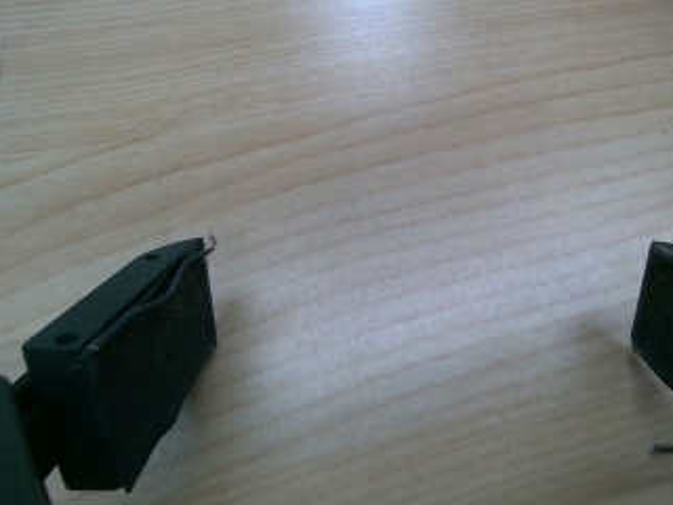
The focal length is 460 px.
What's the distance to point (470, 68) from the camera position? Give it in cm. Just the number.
13.3
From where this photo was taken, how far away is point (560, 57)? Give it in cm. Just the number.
13.3
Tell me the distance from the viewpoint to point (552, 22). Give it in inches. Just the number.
5.5
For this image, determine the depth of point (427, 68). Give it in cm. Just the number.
13.4
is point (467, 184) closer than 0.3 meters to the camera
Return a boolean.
True
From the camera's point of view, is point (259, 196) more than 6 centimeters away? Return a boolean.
True
